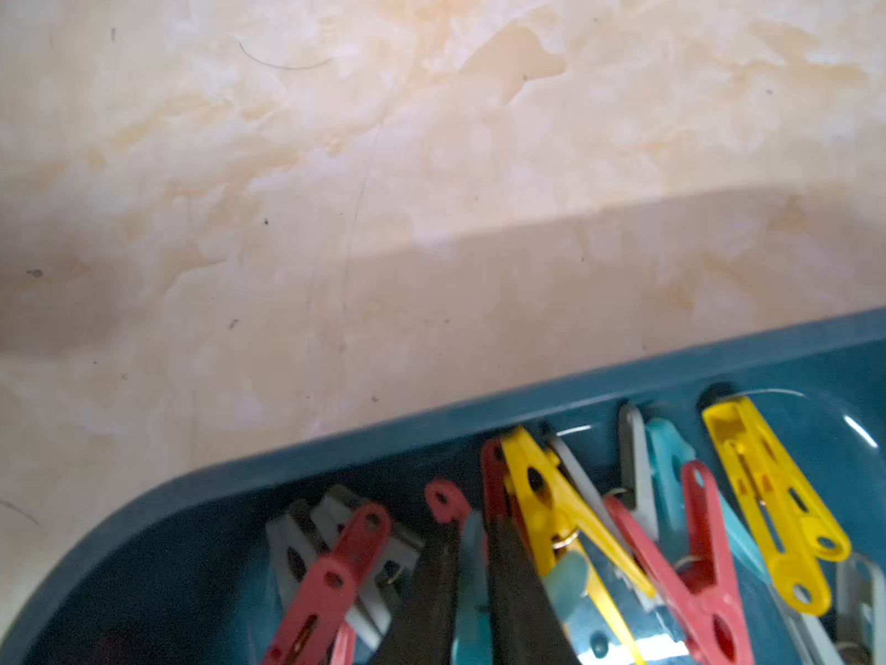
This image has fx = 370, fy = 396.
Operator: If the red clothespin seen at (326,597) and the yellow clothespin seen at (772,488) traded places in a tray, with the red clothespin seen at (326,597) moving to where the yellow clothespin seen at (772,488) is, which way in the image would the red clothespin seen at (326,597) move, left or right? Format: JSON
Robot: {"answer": "right"}
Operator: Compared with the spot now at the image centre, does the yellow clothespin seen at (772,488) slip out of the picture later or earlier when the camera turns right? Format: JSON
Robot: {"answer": "later"}
